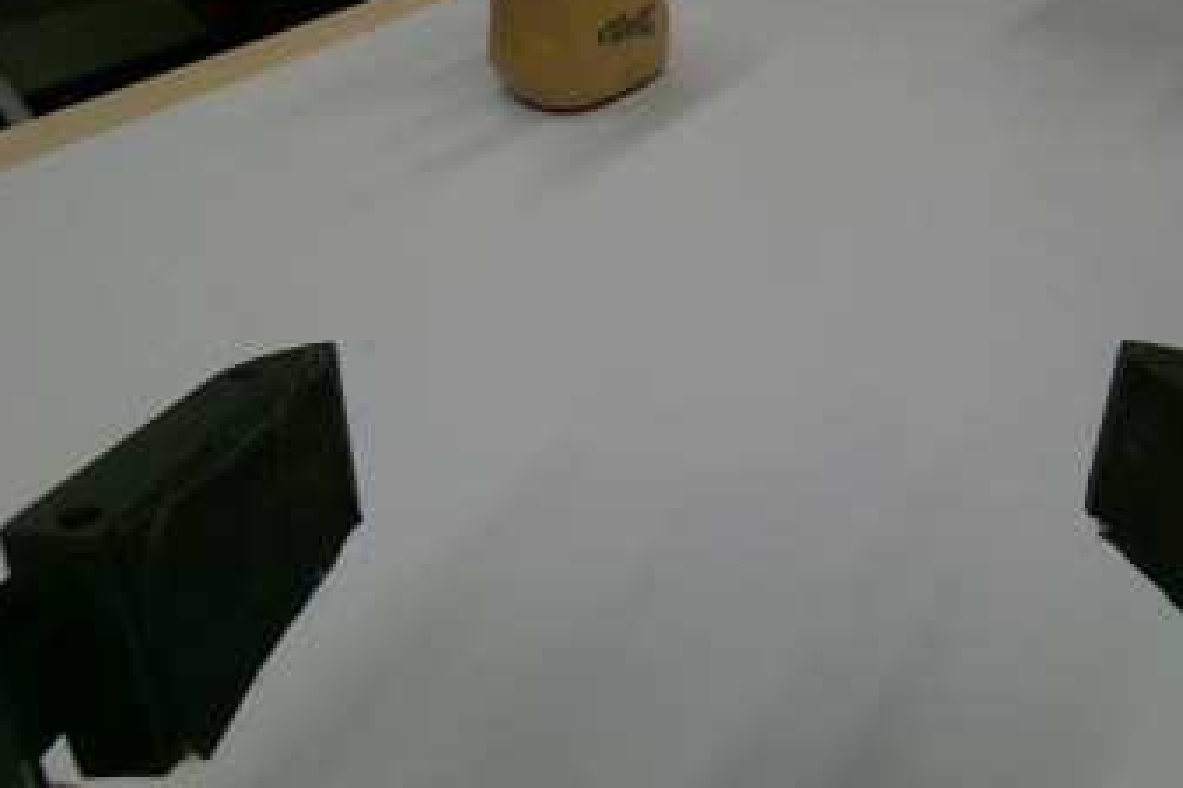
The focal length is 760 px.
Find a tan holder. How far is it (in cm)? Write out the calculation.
Pixel: (579, 29)
Edges: (491, 28), (666, 28)
Apparent size = 666 − 491 = 175 px
Physical size ≈ 7.8 cm
Depth = focal length × physical size / apparent size = 760 × 7.8 / 175 = 33.9 cm
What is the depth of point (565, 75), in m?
0.329
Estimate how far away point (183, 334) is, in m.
0.245
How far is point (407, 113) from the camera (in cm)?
35.1
